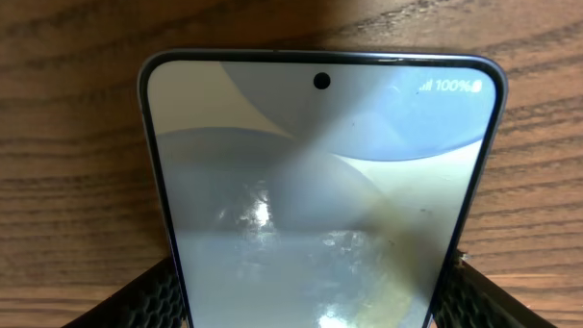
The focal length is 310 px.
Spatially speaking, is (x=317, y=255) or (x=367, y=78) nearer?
(x=367, y=78)

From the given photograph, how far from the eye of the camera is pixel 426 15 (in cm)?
6.5

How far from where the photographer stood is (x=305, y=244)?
0.271ft

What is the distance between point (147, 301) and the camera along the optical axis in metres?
0.08

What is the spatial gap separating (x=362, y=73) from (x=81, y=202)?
0.273 feet

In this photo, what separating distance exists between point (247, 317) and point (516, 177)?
8.7 centimetres

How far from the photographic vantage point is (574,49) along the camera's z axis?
67 mm

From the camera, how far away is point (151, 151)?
7.4 centimetres

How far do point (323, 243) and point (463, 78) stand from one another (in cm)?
5.1

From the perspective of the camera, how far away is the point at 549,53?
67mm

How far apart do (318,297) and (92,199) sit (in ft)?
0.23

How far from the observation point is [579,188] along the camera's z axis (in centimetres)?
8.3

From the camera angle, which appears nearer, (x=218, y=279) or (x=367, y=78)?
(x=367, y=78)

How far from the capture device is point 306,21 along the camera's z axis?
0.07m

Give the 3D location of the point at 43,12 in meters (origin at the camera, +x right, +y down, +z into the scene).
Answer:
(-0.052, -0.032, 0.066)

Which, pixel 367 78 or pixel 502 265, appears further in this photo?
pixel 502 265

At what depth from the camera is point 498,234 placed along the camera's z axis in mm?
91

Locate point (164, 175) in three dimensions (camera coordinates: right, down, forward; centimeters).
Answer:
(-3.0, 0.3, 7.6)

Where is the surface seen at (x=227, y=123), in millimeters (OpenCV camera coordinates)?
(-14, -9, 69)

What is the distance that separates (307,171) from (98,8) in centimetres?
5.6

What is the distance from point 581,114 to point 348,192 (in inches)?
2.35
